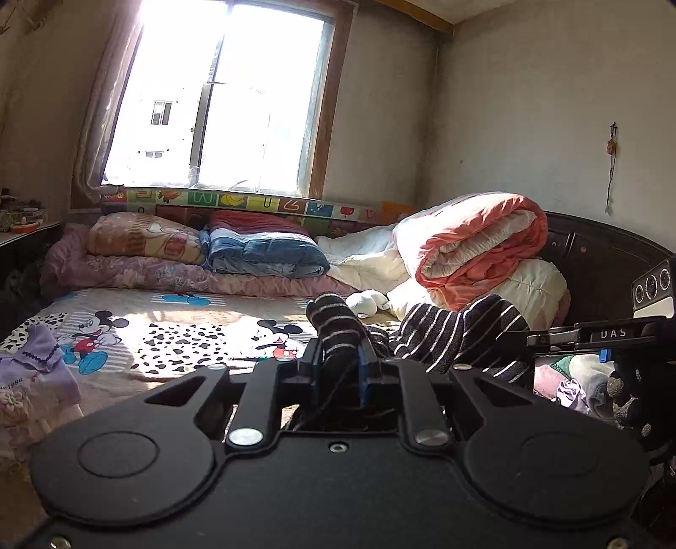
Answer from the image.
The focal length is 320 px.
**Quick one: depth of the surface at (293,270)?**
Somewhere near 1.418 meters.

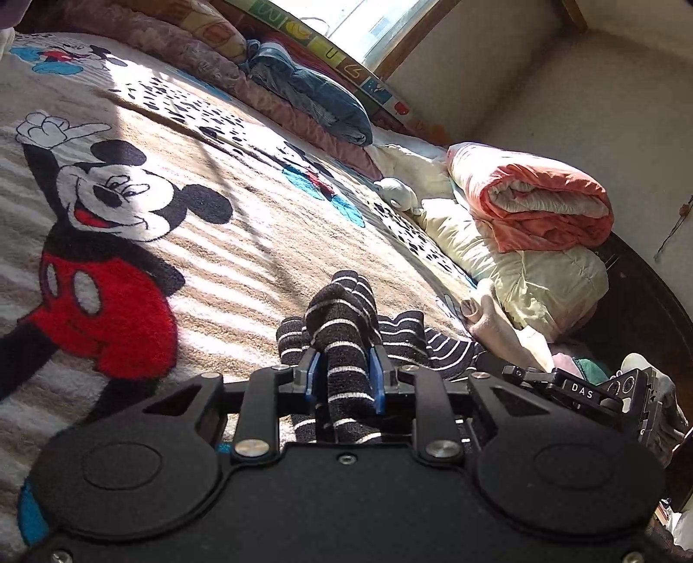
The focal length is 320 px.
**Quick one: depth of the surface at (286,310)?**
Somewhere near 0.230 meters.

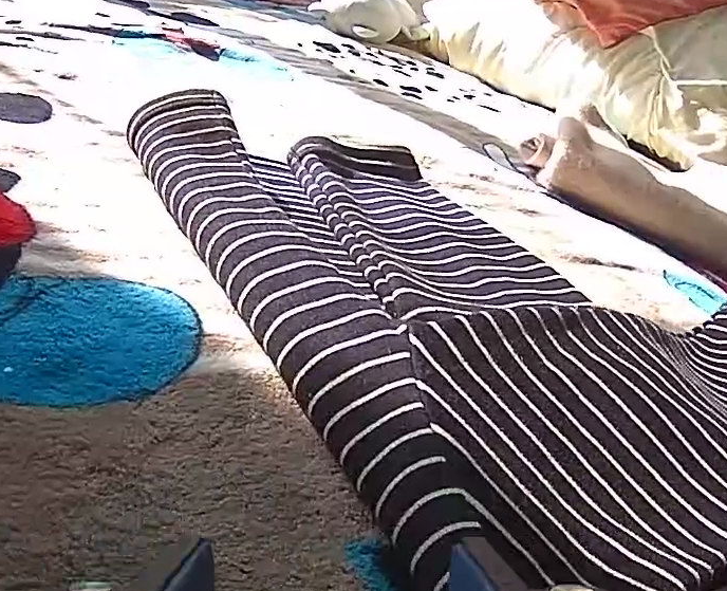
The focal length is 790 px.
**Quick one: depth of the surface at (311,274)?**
Somewhere near 0.292 meters.

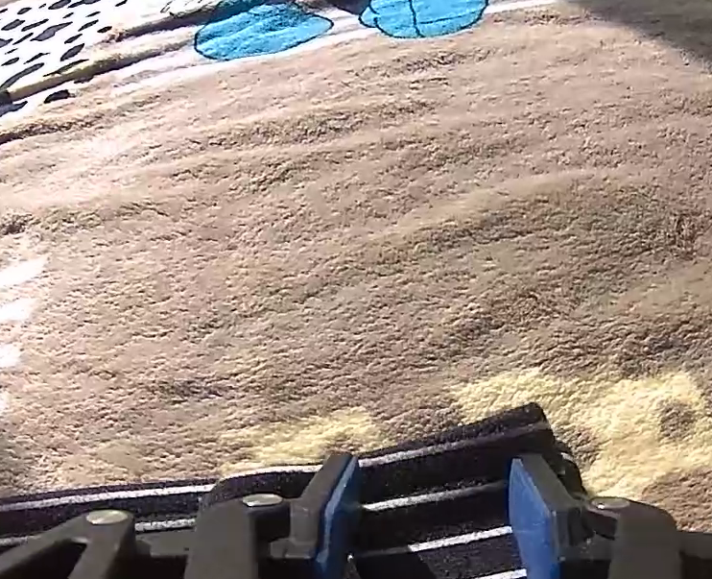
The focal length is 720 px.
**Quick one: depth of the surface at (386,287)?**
Somewhere near 0.236 meters.

